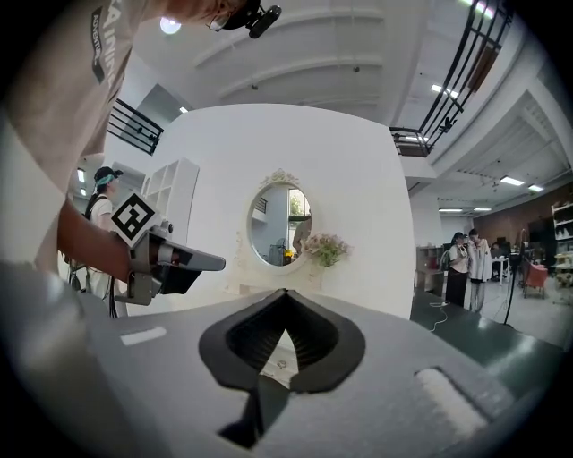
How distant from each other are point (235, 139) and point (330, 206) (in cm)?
115.4

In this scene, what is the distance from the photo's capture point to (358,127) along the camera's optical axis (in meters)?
0.853

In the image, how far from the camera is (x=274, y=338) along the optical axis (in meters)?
0.090

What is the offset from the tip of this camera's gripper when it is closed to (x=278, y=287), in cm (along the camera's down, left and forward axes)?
(32.9, 4.0, 69.5)

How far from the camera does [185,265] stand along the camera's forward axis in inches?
6.83

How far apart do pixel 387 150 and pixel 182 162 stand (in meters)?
1.812

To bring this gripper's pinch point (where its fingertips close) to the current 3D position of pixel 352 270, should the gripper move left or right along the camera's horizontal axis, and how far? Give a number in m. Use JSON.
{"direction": "right", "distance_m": 0.394}

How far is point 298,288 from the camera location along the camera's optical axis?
30.06 inches

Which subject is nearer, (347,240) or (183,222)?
(347,240)

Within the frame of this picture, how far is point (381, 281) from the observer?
2.201 ft

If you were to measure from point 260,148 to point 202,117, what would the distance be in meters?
1.563

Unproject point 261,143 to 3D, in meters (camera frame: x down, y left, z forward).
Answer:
(-0.729, 0.215, 1.070)

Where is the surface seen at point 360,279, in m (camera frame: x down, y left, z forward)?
(0.312, -0.434, 0.708)

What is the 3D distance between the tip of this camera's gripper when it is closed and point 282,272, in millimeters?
731

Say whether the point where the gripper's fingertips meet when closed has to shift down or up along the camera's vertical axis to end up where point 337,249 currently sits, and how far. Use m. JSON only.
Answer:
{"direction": "down", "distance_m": 0.062}

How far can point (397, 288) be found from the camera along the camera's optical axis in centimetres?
63.5

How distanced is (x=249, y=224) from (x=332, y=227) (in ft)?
1.855

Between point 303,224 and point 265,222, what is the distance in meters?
0.272

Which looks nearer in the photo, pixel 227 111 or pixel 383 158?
pixel 383 158

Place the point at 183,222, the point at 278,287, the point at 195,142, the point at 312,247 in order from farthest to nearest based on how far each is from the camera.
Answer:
the point at 195,142 > the point at 183,222 > the point at 278,287 > the point at 312,247

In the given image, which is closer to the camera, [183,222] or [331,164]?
[331,164]

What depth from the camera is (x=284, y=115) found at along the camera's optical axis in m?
1.069

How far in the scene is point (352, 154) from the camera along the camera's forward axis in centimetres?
83.4

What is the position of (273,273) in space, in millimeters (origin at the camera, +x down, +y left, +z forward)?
(294, 81, 822)

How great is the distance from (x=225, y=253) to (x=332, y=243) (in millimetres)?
771

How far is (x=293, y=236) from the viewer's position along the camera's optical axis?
861 millimetres

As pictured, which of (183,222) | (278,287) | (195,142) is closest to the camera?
(278,287)
